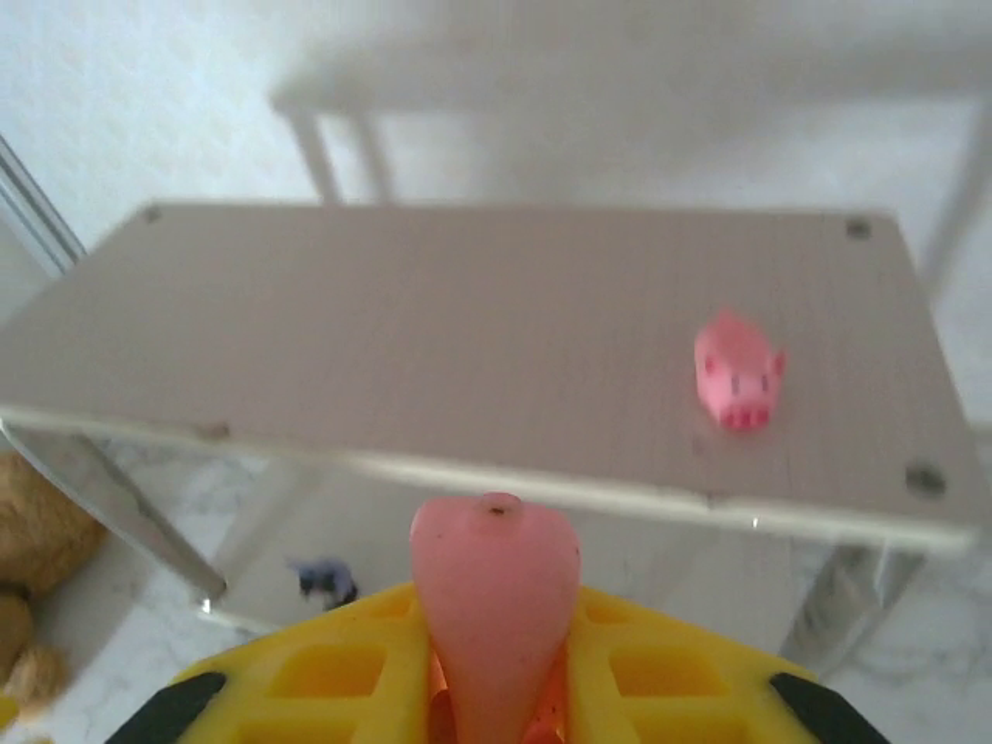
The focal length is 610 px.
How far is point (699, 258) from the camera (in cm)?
32.2
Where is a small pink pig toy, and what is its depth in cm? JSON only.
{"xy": [738, 372], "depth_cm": 23.1}
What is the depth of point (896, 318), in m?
0.27
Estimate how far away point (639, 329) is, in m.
0.29
